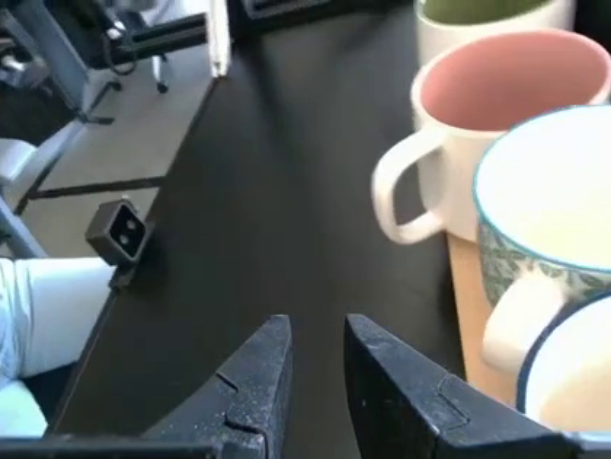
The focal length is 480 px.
the small black box seen at 122,229 grip opening: 2.1 in.
distance from camera to the small black box seen at 122,229: 17.1 in.
